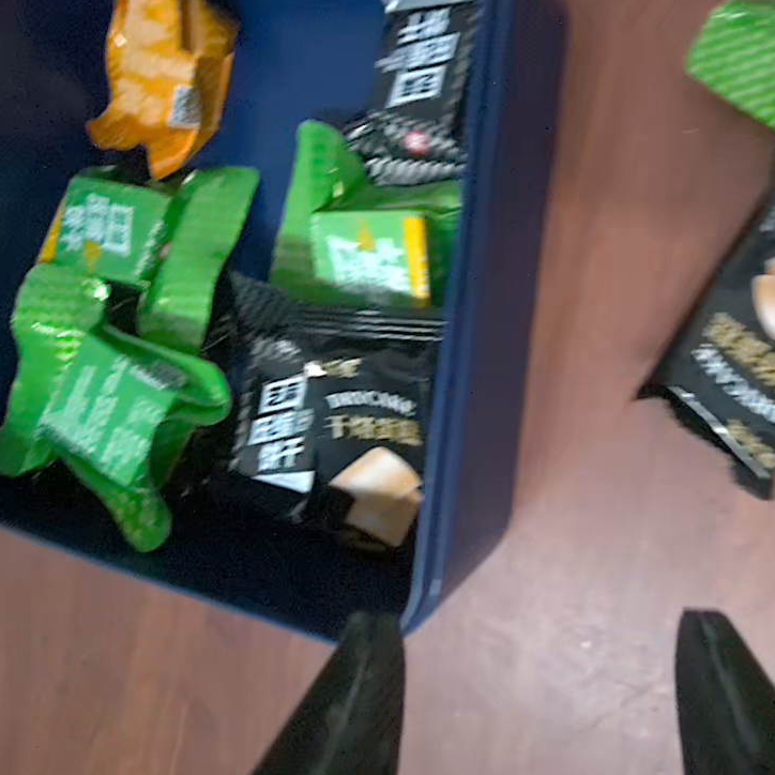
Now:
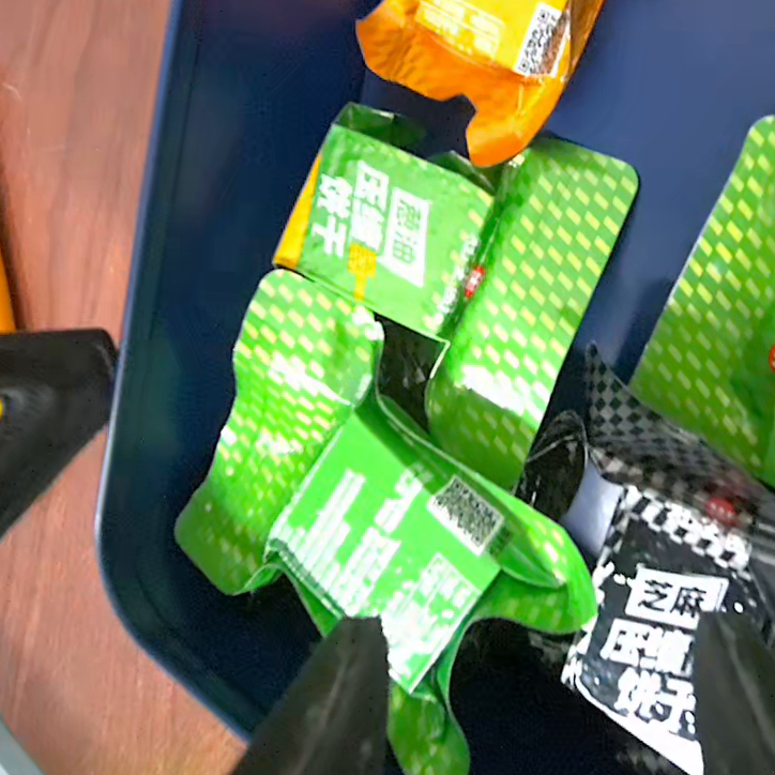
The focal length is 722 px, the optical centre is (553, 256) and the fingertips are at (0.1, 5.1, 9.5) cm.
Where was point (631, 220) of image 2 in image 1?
[257, 199]
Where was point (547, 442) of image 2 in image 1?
[216, 337]
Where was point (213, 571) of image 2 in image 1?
[6, 467]
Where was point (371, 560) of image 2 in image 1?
[100, 414]
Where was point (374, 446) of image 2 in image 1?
[99, 348]
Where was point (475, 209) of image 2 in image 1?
[159, 206]
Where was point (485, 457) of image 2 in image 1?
[173, 344]
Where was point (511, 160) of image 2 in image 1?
[182, 177]
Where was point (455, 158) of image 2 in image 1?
[148, 182]
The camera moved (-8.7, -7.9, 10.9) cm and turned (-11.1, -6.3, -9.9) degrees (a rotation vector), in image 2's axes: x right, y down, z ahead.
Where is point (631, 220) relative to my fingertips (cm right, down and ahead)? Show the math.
In image 1: (257, 199)
Lens distortion: small
Corrected for the turn = (257, 199) rotated by (11.1, 6.3, 9.9) degrees = (362, 15)
Disparity in x = 362 - 631 = -269 px
Pixels from centre = 362 - 553 = -191 px
Depth = (focal length * move right - pixels from centre * move ahead) / disparity = (722 * (-8.7) - (-191) * 10.9) / (-269) = (-6281.4 - (-2081.9)) / (-269) = -4199.5 / (-269) = 15.6 cm
Right of the camera = (x - centre x) * depth / focal length = (631 - 553) * 15.6 / 722 = 1.7 cm
Down from the camera = (y - centre y) * depth / focal length = (220 - 256) * 15.6 / 722 = -0.8 cm
From the fingertips = (right, down, depth) - fingertips = (1.7, -0.8, 15.6) - (0.1, 5.1, 9.5) = (1.6, -5.9, 6.1) cm
Between the fingers? no
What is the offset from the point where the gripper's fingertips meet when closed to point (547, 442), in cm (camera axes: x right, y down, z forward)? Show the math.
In image 1: (216, 337)
Lens distortion: small
Corrected for the turn = (216, 337) rotated by (11.1, 6.3, 9.9) degrees = (310, 147)
Disparity in y = 147 - 442 = -295 px
Pixels from centre = 147 - 256 = -109 px
Depth = (focal length * move down - pixels from centre * move ahead) / disparity = (722 * (-7.9) - (-109) * 10.9) / (-295) = (-5703.8 - (-1188.1)) / (-295) = -4515.7 / (-295) = 15.3 cm
Right of the camera: about -0.1 cm
Down from the camera: about 3.7 cm
From the fingertips = (right, down, depth) - fingertips = (-0.1, 3.7, 15.3) - (0.1, 5.1, 9.5) = (-0.2, -1.4, 5.8) cm
Between the fingers? no
